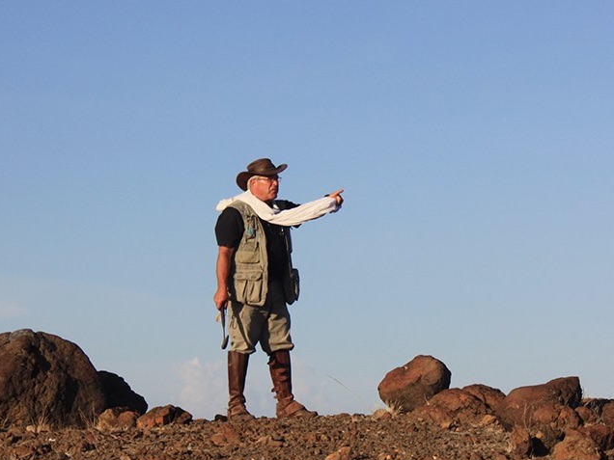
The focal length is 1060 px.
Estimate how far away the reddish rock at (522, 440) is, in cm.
913.3
